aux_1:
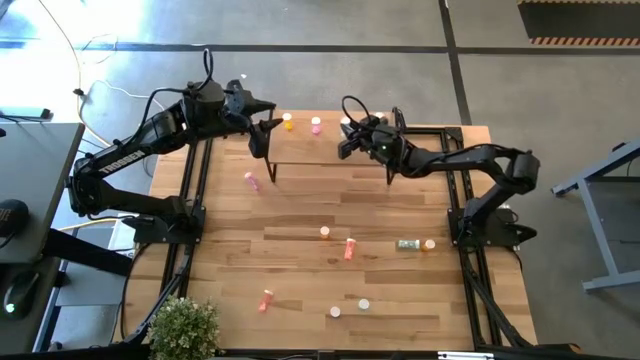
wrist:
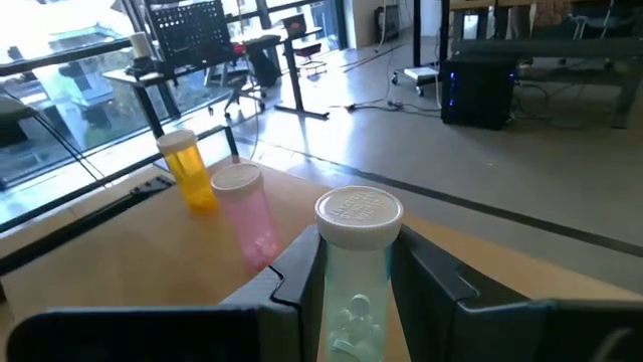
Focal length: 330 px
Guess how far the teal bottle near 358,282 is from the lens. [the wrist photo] 95 mm
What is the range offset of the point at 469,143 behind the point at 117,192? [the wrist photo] 1756 mm
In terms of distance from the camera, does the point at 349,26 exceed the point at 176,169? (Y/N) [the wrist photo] Y
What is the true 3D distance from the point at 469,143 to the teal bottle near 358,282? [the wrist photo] 2495 mm
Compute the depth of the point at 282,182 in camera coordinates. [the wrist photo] 278 mm
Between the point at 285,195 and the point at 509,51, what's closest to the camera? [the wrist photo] the point at 285,195
